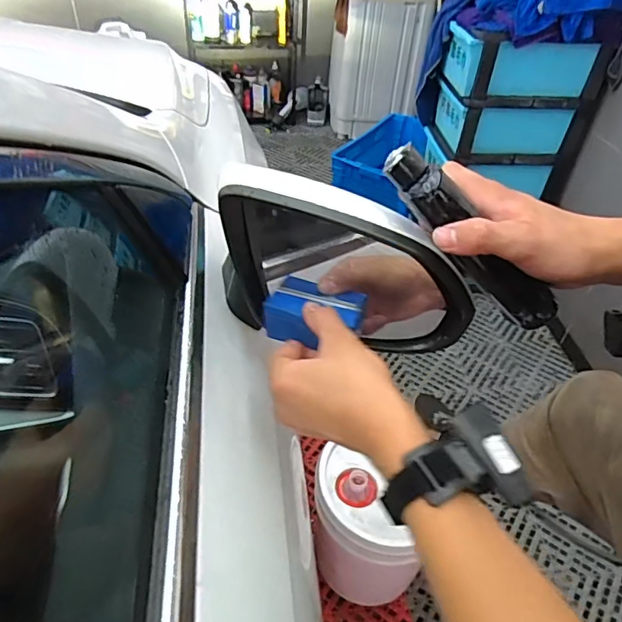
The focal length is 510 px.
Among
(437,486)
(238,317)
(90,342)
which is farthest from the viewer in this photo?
(238,317)

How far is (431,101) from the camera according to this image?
177.1cm

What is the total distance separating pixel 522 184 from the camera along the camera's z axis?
66.75 inches

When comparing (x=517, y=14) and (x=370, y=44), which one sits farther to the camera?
(x=370, y=44)

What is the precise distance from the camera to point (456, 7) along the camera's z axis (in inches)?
61.33

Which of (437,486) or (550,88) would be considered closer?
(437,486)

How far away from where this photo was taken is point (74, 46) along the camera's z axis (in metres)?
1.367

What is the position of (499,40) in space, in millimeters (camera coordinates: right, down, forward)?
(515, -740, 1400)

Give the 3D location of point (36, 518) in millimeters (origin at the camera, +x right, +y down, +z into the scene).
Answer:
(-212, 161, 396)

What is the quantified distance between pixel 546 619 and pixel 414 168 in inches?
11.14

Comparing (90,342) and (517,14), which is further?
(517,14)

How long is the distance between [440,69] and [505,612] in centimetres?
172.6

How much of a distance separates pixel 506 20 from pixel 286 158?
1.419m

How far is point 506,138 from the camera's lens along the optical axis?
1.615 meters

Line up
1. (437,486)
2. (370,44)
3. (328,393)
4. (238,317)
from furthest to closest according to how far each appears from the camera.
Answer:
(370,44) → (238,317) → (328,393) → (437,486)

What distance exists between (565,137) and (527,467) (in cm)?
129.0

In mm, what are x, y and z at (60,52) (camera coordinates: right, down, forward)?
(-670, -693, 1372)

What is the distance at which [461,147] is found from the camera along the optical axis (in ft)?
5.260

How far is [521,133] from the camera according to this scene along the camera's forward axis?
160.6cm

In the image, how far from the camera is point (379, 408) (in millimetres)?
345

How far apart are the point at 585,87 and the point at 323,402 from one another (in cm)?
158.2

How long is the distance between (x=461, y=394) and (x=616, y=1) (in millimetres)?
1185

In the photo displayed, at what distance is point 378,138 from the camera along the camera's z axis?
2.493 m
